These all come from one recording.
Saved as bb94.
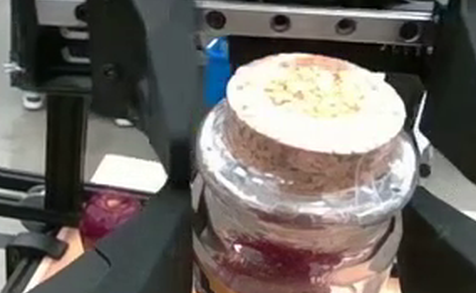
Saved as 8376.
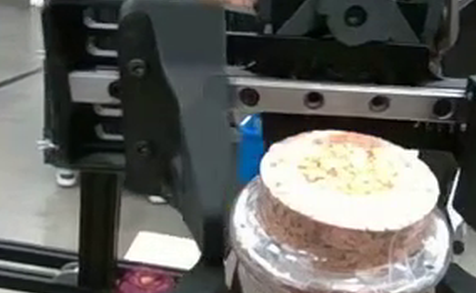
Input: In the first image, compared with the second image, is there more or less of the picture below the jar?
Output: more
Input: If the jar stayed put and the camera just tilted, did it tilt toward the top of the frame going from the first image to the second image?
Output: yes
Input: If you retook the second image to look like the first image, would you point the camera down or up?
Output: down
